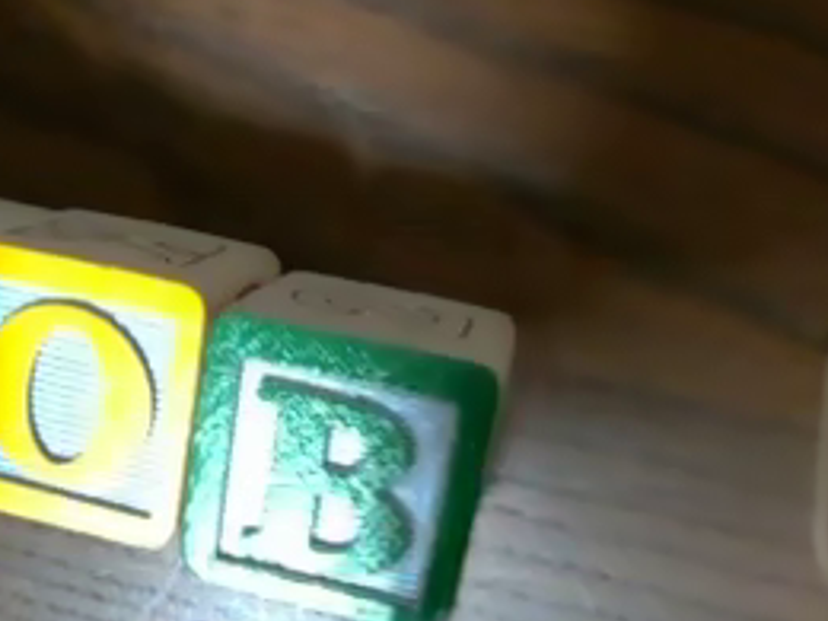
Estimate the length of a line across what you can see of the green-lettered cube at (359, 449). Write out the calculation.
Actual size ≈ 2.9 cm
Opposite edges: (198, 414), (481, 477)
Apparent size = √((481 − 198)² + (477 − 414)²) = 290 px
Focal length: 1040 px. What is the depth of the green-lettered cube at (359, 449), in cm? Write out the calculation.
Distance from the camera = focal length × actual size ÷ apparent size = 1040 × 2.9 ÷ 290 = 10.4 cm
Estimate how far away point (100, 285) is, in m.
0.10
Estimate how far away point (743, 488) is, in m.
0.13
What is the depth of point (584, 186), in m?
0.12
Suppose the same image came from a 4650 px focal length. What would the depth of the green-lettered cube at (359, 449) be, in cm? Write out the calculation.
Distance from the camera = focal length × actual size ÷ apparent size = 4650 × 2.9 ÷ 290 = 46.5 cm
